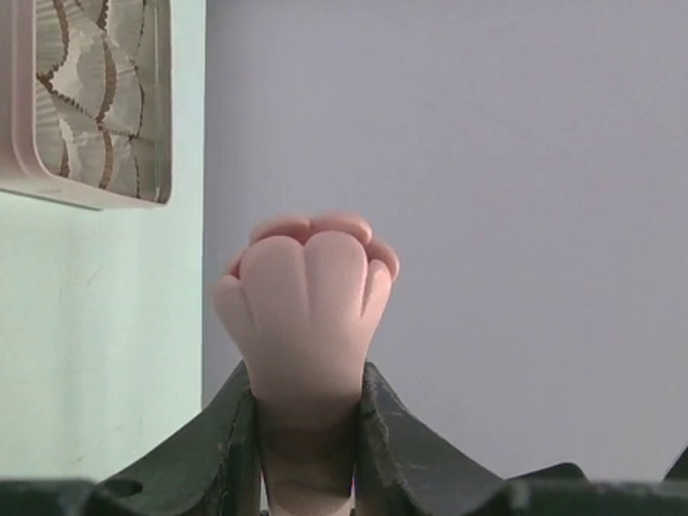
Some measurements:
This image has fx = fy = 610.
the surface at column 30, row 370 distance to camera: 389 mm
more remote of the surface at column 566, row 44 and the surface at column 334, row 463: The surface at column 566, row 44
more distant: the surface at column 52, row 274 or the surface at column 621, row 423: The surface at column 621, row 423
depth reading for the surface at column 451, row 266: 778 mm
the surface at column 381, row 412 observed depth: 104 mm
